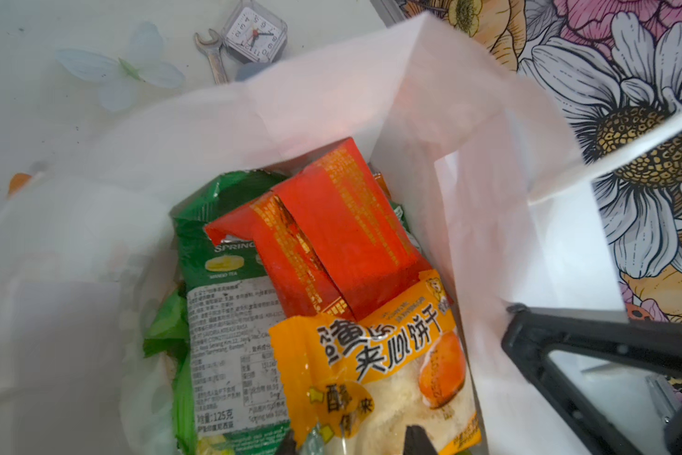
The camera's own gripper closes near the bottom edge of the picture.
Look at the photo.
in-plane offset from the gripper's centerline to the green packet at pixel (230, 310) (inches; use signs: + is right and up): -2.2, +0.3
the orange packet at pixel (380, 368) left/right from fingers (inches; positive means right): +0.4
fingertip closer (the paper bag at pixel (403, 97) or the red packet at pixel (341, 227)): red packet
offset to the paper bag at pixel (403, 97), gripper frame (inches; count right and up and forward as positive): +0.9, +3.5, +3.6
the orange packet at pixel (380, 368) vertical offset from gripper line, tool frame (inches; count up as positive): +0.3
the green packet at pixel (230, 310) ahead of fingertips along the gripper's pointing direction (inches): 2.3
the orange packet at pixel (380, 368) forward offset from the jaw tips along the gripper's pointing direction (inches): 1.0
